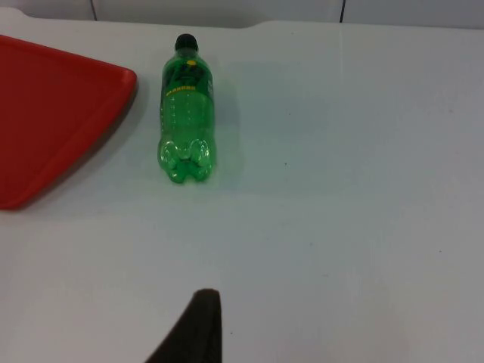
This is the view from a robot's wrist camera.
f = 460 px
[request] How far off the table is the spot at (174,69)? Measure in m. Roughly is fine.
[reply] 0.06
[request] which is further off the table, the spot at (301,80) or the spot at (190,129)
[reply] spot at (190,129)
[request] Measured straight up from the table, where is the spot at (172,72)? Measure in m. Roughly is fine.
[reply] 0.05
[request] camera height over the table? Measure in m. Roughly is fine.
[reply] 0.38
